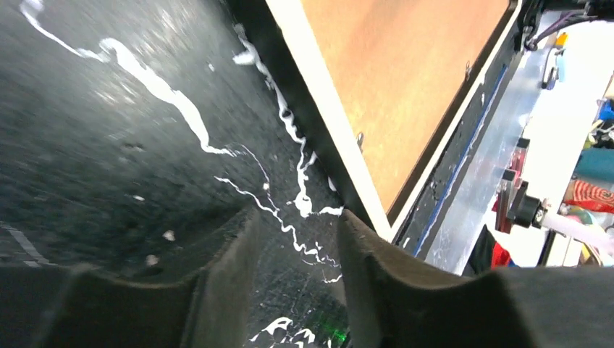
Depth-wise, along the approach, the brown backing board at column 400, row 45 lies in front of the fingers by 0.108 metres.
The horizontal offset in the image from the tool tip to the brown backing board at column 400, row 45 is 0.065 metres right.
